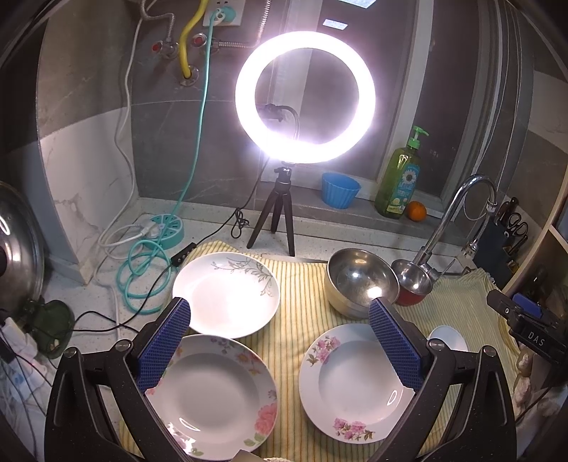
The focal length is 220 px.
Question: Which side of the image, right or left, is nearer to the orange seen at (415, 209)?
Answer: Right.

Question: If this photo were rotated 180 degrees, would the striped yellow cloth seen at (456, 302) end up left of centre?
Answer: Yes.

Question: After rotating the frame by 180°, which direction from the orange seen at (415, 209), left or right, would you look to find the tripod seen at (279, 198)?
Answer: Right.

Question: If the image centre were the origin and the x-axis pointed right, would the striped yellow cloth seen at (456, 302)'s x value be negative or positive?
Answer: Positive.

